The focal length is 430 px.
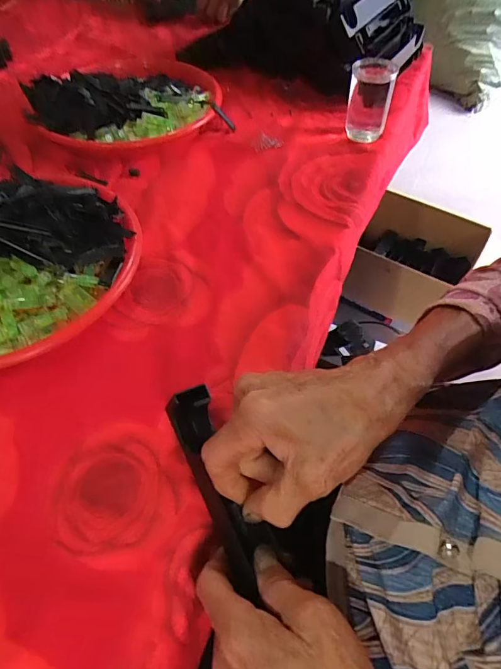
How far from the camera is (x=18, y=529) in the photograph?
0.283m

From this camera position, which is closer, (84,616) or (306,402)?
(306,402)

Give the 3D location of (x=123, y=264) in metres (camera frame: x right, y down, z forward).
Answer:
(-0.116, -0.064, 0.393)

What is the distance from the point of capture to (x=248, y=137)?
560 millimetres

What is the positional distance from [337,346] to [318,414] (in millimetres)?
599

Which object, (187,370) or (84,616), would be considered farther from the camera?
(187,370)

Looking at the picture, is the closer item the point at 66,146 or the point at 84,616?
the point at 84,616

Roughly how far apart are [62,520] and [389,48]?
762mm

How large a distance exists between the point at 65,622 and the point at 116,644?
0.110 ft

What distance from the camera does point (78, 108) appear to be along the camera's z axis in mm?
522

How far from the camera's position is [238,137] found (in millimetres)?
561

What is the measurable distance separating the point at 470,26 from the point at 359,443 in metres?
2.351

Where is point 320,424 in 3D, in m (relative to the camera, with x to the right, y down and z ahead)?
(0.037, 0.047, 0.227)

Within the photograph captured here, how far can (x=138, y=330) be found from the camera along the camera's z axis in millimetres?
376

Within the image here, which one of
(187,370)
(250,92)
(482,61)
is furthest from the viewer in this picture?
(482,61)

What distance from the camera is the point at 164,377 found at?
35.0 cm

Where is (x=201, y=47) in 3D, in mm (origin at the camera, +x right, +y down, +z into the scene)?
(-84, -486, 730)

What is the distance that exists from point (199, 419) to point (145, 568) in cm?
9.6

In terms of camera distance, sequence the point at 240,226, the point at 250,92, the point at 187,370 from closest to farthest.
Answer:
the point at 187,370, the point at 240,226, the point at 250,92

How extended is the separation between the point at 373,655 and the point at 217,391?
0.193 m

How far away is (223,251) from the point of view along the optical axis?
43.7cm

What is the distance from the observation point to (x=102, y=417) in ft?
1.070

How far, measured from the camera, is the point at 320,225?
0.457m
